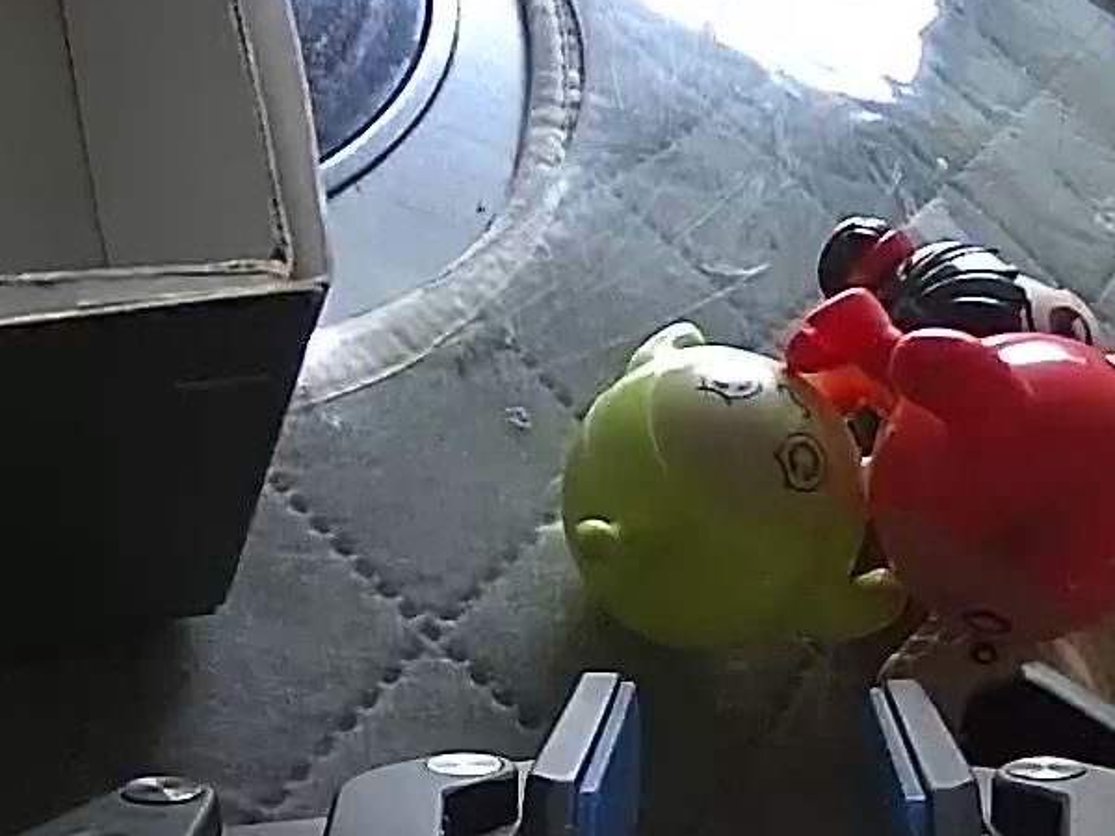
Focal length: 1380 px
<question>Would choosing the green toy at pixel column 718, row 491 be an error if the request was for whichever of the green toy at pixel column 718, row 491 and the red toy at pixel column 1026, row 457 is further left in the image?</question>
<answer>no</answer>
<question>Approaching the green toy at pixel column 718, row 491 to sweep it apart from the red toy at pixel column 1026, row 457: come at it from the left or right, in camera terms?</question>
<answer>right</answer>
